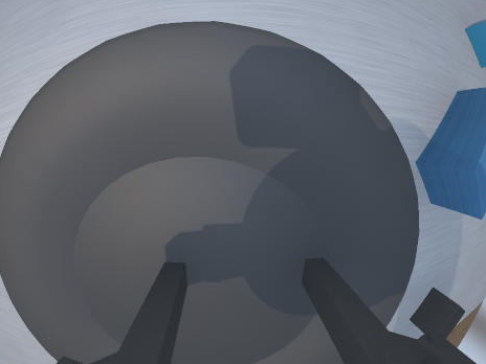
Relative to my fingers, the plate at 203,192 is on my left.
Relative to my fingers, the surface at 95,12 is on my left.
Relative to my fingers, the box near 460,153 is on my right.
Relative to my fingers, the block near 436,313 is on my right.
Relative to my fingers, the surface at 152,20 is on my left.
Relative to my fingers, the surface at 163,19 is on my left.
